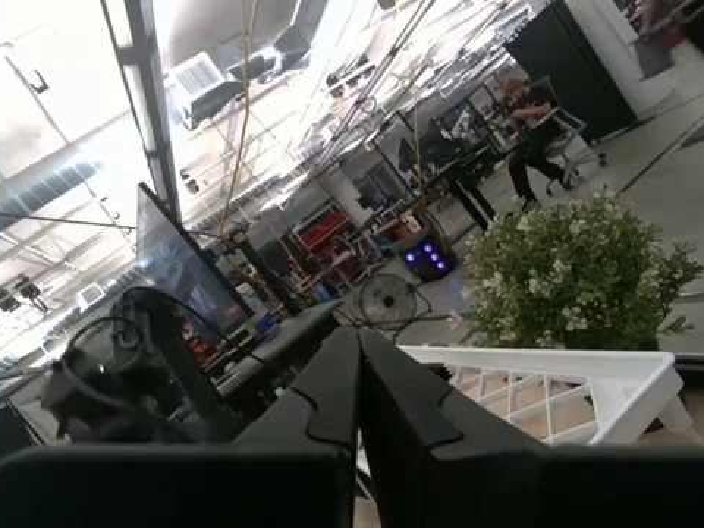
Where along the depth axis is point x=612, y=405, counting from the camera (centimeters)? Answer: 24.0 cm
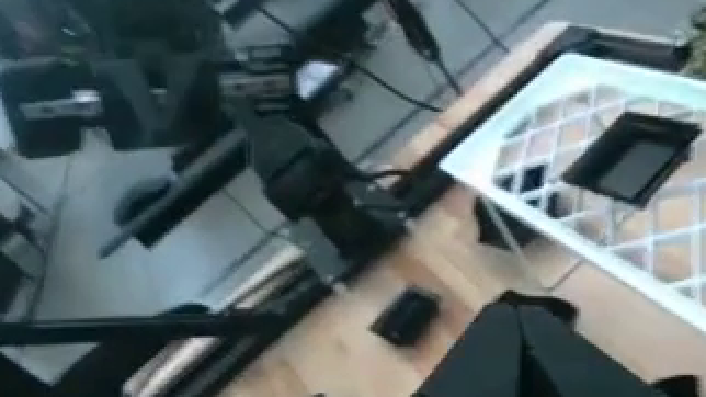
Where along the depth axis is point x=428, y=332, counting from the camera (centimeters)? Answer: 63.0 cm
